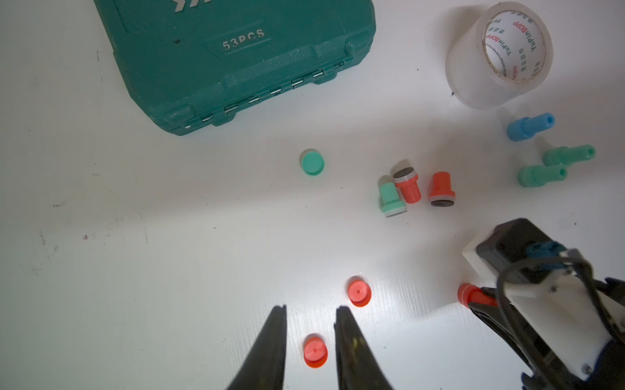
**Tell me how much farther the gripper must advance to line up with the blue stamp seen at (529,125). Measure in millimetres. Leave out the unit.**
206

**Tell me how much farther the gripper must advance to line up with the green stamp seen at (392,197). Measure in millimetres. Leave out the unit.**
155

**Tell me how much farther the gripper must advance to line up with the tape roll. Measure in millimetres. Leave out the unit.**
266

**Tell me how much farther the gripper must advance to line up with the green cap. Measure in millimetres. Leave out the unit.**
176

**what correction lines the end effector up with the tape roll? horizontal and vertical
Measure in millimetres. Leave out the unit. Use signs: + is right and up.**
+246, +113

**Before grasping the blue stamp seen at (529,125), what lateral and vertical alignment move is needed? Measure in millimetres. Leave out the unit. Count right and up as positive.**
+262, +40

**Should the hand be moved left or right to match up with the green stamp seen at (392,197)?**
right

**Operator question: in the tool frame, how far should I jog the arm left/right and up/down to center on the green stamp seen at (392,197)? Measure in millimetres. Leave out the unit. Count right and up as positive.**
+91, -25

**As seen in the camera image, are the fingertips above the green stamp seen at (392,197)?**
no

